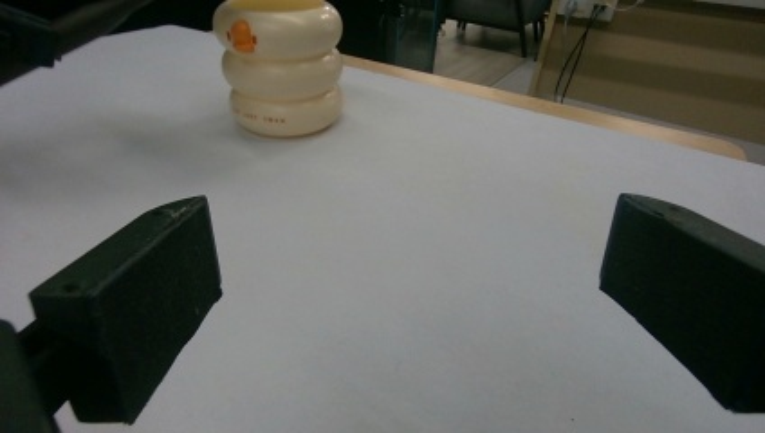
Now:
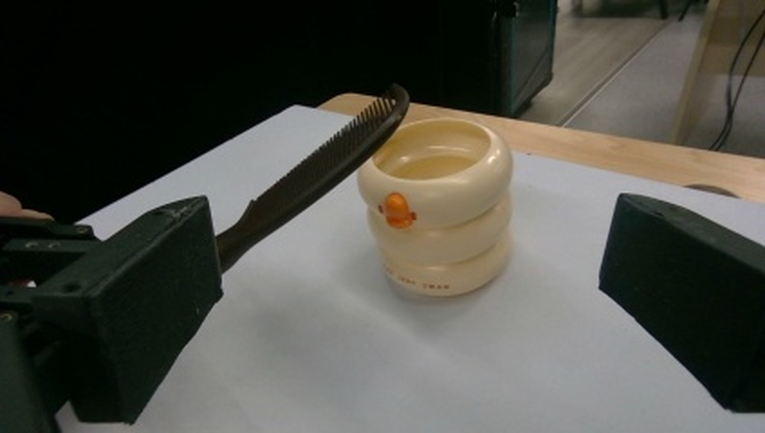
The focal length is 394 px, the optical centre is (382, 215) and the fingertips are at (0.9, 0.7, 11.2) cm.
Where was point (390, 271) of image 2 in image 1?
[238, 111]
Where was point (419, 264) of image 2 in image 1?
[261, 100]
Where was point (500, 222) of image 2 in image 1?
[332, 72]
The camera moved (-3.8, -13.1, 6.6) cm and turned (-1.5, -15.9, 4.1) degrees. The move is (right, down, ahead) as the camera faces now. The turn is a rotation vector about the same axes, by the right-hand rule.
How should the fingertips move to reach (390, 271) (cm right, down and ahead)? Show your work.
Same point in image 1: (238, 111)
Lens distortion: small
Without the rotation = (238, 111) rotated by (1.5, 15.9, -4.1) degrees = (346, 113)
Disparity in y = 113 - 271 = -158 px
Pixels from centre = 113 - 215 = -102 px
Depth = (focal length × move down - pixels from centre × move ahead) / disparity = (394 × (-13.1) - (-102) × 6.6) / (-158) = (-5161.4 - (-673.2)) / (-158) = -4488.2 / (-158) = 28.4 cm
Right of the camera = (x - centre x) × depth / focal length = (390 - 382) × 28.4 / 394 = 0.6 cm
Down from the camera = (y - centre y) × depth / focal length = (271 - 215) × 28.4 / 394 = 4.0 cm
Offset = (right, down, depth) - fingertips = (0.6, 4.0, 28.4) - (0.9, 0.7, 11.2) = (-0.3, 3.3, 17.2) cm
Between the fingers? no
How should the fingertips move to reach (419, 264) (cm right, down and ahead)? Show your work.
Same point in image 1: (261, 100)
Lens distortion: small
Without the rotation = (261, 100) rotated by (1.5, 15.9, -4.1) degrees = (366, 99)
Disparity in y = 99 - 264 = -165 px
Pixels from centre = 99 - 215 = -116 px
Depth = (focal length × move down - pixels from centre × move ahead) / disparity = (394 × (-13.1) - (-116) × 6.6) / (-165) = (-5161.4 - (-765.6)) / (-165) = -4395.8 / (-165) = 26.6 cm
Right of the camera = (x - centre x) × depth / focal length = (419 - 382) × 26.6 / 394 = 2.5 cm
Down from the camera = (y - centre y) × depth / focal length = (264 - 215) × 26.6 / 394 = 3.3 cm
Offset = (right, down, depth) - fingertips = (2.5, 3.3, 26.6) - (0.9, 0.7, 11.2) = (1.6, 2.6, 15.4) cm
Between the fingers? no
